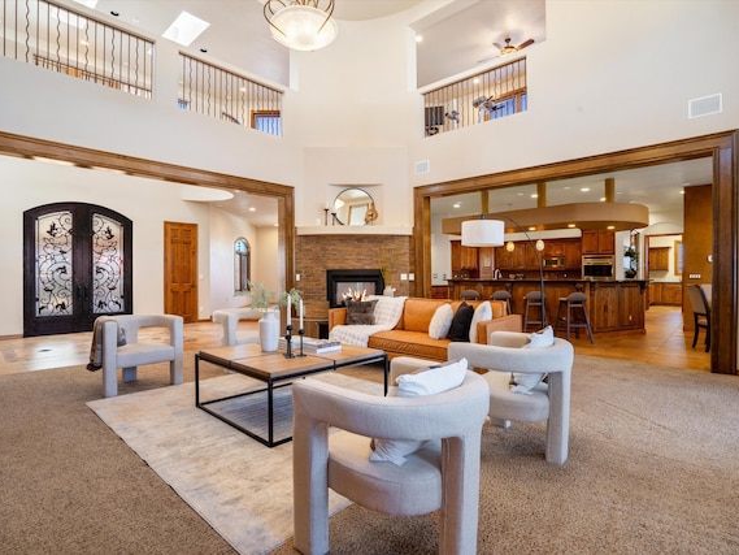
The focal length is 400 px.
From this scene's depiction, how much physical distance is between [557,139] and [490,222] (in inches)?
113

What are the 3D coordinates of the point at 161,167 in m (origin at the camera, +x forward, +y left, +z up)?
(5.90, 3.11, 1.65)

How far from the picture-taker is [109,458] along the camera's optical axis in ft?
8.58

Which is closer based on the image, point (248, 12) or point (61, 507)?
point (61, 507)

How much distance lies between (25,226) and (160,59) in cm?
431

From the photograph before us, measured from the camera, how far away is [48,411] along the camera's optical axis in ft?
11.5

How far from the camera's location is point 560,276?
1291cm

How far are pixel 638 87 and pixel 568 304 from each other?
3474 millimetres

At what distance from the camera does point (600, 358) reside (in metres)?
5.68

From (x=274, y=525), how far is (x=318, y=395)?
2.74 ft

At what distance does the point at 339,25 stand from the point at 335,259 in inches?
182

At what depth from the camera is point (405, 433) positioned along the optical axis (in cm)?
141

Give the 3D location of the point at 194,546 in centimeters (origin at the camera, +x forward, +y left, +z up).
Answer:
(176, 78, -120)

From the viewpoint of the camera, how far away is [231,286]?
11183 mm

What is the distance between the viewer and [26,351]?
6183mm

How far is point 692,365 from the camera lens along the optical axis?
5.15 meters

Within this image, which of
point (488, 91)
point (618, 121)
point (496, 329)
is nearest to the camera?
point (496, 329)

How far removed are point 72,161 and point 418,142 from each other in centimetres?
550

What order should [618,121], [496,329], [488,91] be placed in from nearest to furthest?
[496,329] → [618,121] → [488,91]

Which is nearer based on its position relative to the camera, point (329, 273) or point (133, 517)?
point (133, 517)

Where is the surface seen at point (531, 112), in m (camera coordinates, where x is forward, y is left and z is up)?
(6.18, -2.52, 2.57)

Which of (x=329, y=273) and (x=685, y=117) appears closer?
(x=685, y=117)

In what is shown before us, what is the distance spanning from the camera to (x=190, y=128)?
20.4 feet
